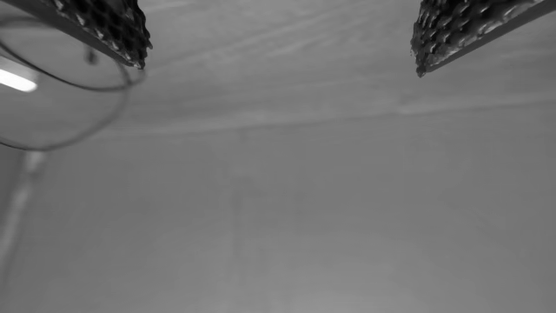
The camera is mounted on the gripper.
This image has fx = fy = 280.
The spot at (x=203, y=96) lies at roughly 22 inches from the camera.
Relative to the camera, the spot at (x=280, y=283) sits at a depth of 23 inches.
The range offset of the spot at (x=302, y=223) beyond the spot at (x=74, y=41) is 7 inches.
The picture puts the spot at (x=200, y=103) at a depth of 23 inches.
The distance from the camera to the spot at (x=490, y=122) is 22 inches.
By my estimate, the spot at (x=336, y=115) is 24 inches from the camera.
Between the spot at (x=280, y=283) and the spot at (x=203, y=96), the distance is 16 inches.
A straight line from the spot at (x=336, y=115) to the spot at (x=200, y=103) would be 11 inches long.
